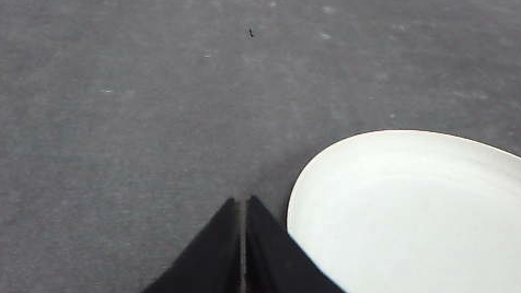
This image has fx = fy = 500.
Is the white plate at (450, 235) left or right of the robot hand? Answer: right
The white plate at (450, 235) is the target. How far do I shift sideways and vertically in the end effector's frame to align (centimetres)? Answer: 11.9 right, 10.8 down
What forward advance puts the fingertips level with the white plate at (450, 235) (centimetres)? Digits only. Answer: 13.8
